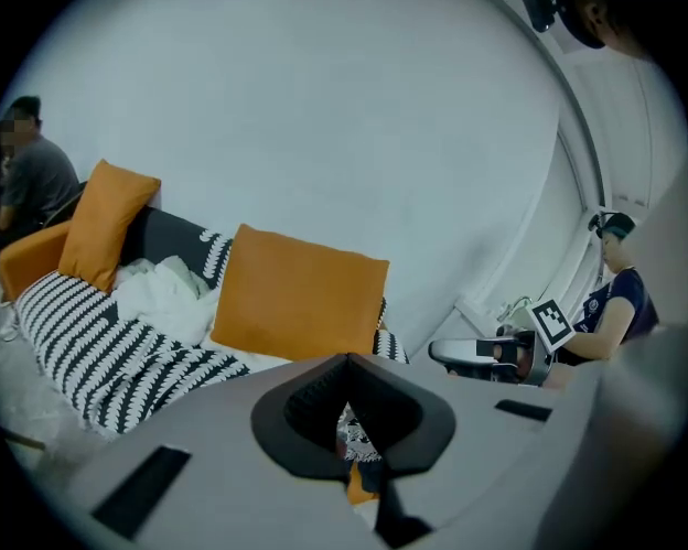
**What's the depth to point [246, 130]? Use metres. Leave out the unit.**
0.429

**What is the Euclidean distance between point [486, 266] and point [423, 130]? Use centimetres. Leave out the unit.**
76.4

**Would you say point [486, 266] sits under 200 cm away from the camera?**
yes

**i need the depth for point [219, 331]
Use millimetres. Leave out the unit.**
433

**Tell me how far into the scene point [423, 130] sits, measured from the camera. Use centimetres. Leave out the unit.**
47.3

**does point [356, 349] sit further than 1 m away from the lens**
no

